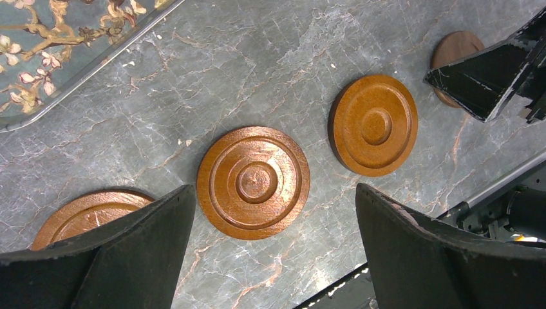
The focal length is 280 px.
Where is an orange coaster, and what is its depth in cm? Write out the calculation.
Position in the image: (253, 175)
Endpoints: (235, 130), (270, 235)
Apparent size = sqrt((270 - 235)^2 + (235 - 130)^2) = 111 px
Real size: about 10.8 cm
Depth = focal length * real size / apparent size = 280 * 10.8 / 111 = 27.2 cm
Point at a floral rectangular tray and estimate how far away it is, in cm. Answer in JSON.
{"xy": [63, 35], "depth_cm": 20.7}
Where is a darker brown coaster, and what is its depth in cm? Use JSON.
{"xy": [101, 206], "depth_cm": 22.4}
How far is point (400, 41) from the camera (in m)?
0.308
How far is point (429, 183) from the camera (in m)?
0.344
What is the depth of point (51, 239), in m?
0.214
